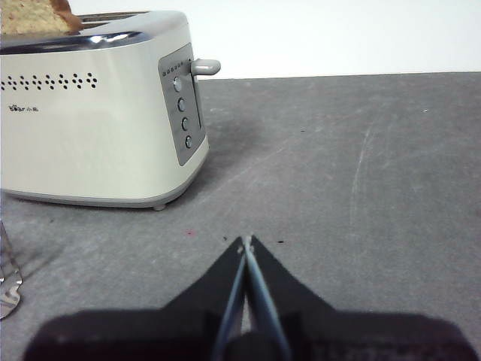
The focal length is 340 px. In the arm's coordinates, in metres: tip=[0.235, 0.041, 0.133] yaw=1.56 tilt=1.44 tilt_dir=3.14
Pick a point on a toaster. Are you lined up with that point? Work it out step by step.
Toaster: at (93, 112)
Going straight down, the gripper lands: below the picture
Gap right in the picture ~ -0.133 m
Gap up in the picture ~ 0.195 m
Picture right, in the arm's axes = (cos(yaw), sin(yaw)) = (cos(1.56), sin(1.56)) = (0.011, 1.000)
Picture up, in the arm's axes = (-sin(yaw), cos(yaw)) = (-1.000, 0.011)
Move = gap right * picture right + gap up * picture up = -0.133 * (0.011, 1.000) + 0.195 * (-1.000, 0.011) = (-0.196, -0.131) m
Goal = tip + move = (0.235, 0.041) + (-0.196, -0.131) = (0.039, -0.090) m
Distance to move = sqrt((-0.196)**2 + (-0.131)**2) = 0.236 m
Lined up (within 0.02 m)? 0.236 >= 0.02, so no
